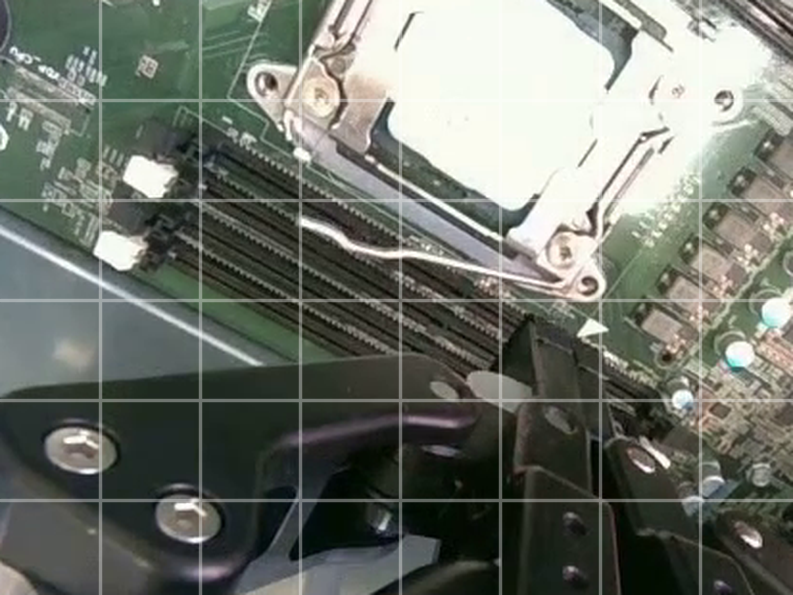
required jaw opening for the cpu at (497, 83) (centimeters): 4.7
